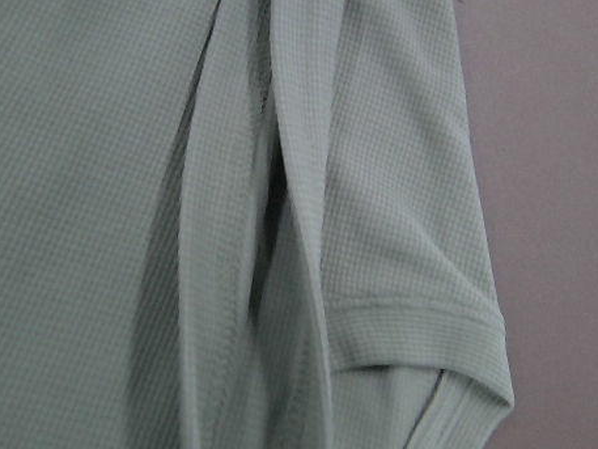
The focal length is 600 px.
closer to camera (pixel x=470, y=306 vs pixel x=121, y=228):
pixel x=121, y=228
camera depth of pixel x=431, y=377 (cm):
19.9
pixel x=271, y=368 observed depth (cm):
18.3
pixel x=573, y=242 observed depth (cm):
23.2
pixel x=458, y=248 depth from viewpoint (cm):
21.4
